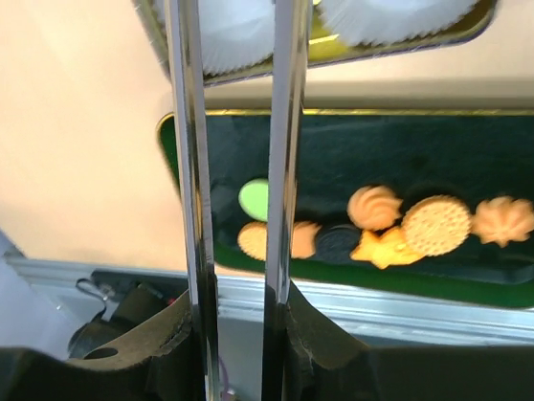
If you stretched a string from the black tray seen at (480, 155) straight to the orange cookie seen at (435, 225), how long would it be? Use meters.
0.057 metres
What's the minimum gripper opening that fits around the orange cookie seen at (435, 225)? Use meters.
0.047 metres
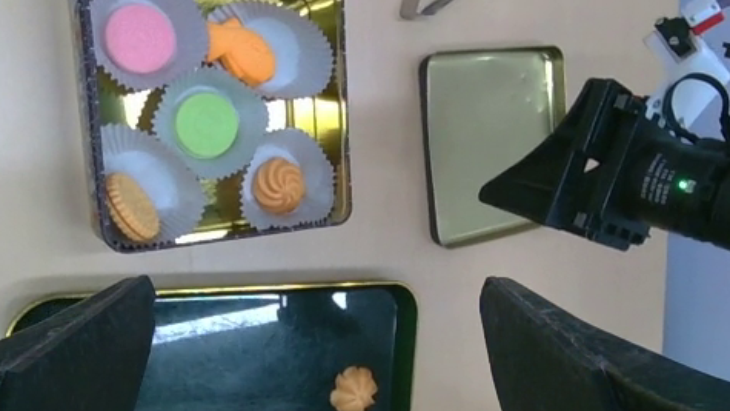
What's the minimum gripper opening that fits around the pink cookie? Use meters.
0.044 metres
